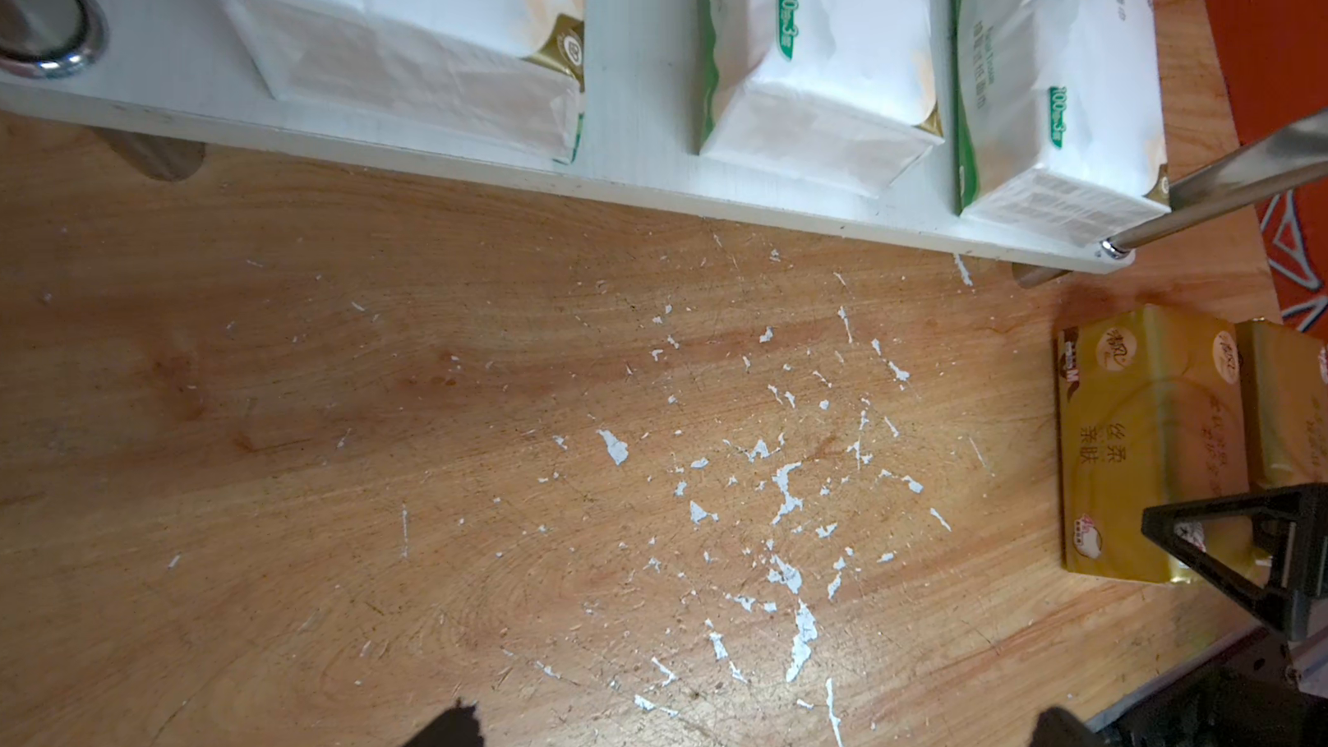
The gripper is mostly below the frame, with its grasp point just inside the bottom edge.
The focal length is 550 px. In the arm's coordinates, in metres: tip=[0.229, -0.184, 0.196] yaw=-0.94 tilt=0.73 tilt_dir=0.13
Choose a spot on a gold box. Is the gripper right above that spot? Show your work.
Gold box: pixel (1146, 369)
Where the gripper would land: (595, 594)
Error right in the image ≈ 0.308 m
Error up in the image ≈ 0.115 m
Image right, in the arm's axes = (cos(yaw), sin(yaw)) = (cos(-0.94), sin(-0.94)) = (0.590, -0.808)
Image up, in the arm's axes = (-sin(yaw), cos(yaw)) = (0.808, 0.590)
Move = error right × image right + error up × image up = 0.308 × (0.590, -0.808) + 0.115 × (0.808, 0.590) = (0.275, -0.181) m
Goal = tip + move = (0.229, -0.184) + (0.275, -0.181) = (0.504, -0.365) m
Length of the move = √(0.275² + (-0.181)²) = 0.329 m
Lined up (within 0.02 m)? 0.329 ≥ 0.02, so no
